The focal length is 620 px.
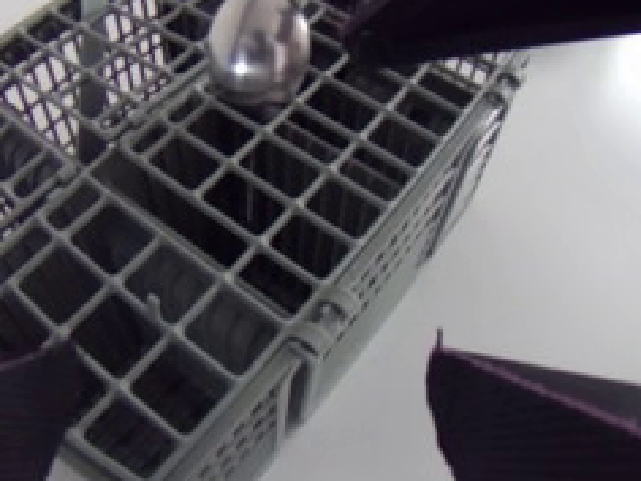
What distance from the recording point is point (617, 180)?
0.325 meters

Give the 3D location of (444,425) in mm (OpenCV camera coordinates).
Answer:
(21, 31, 99)

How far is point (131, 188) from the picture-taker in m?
0.159

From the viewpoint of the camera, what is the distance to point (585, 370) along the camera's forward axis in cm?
26.2

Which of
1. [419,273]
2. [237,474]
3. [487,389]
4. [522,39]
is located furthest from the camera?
[419,273]

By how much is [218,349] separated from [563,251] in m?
0.216

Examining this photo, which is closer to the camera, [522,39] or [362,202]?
[522,39]

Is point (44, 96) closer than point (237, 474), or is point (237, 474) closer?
point (44, 96)

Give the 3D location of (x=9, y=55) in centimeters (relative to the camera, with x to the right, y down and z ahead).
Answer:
(-10.5, -6.2, 18.3)

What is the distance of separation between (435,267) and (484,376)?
0.204 m

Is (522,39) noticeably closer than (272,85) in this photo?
Yes

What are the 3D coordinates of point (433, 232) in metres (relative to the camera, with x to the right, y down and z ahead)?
(0.045, -0.003, 0.243)

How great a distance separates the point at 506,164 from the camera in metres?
0.325

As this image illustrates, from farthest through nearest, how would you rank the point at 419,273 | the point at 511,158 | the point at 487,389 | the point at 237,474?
the point at 511,158
the point at 419,273
the point at 237,474
the point at 487,389

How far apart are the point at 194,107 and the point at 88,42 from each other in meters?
0.050

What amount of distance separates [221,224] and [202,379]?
3.9cm

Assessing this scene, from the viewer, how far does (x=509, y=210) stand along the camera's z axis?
0.308 meters

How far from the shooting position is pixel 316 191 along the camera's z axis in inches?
6.32

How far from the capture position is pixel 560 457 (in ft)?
0.209

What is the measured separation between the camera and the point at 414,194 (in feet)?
0.543

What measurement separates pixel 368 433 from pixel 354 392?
0.019 metres

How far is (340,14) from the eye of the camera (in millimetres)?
197

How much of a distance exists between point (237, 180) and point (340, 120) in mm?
38
